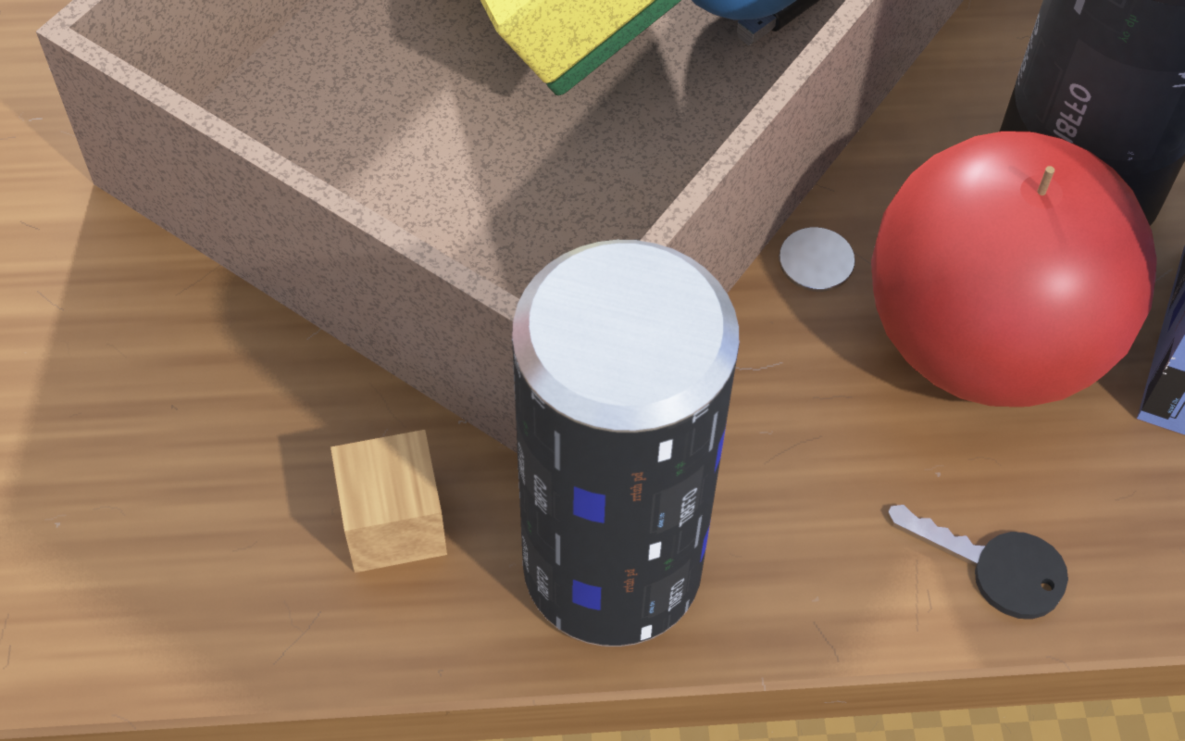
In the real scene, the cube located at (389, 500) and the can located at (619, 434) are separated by 4.8 inches, point to point.
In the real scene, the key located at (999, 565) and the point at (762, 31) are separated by 8.5 inches, point to point.
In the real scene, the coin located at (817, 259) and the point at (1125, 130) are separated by 4.2 inches, point to point.
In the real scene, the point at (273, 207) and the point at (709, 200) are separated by 5.1 inches, point to point.
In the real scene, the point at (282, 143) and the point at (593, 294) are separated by 8.9 inches, point to point.
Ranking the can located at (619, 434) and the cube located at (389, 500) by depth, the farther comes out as the cube.
